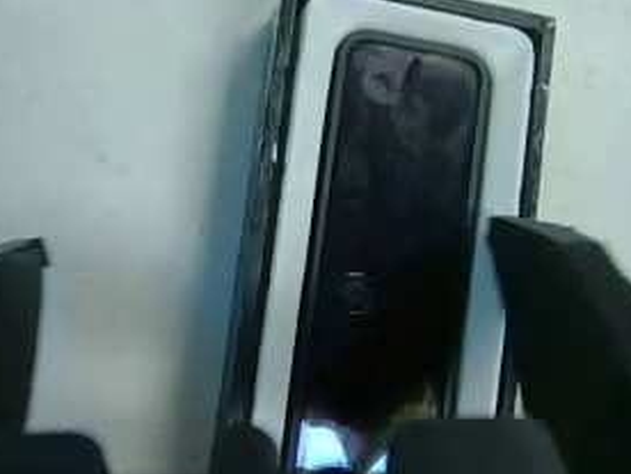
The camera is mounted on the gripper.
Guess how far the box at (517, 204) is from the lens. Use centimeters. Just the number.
12.2

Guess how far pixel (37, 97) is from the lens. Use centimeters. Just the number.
12.6

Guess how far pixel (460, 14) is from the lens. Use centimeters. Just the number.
12.3

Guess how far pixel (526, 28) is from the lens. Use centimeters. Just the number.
12.5

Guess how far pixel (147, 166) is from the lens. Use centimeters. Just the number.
12.9

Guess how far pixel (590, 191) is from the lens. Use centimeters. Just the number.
14.8

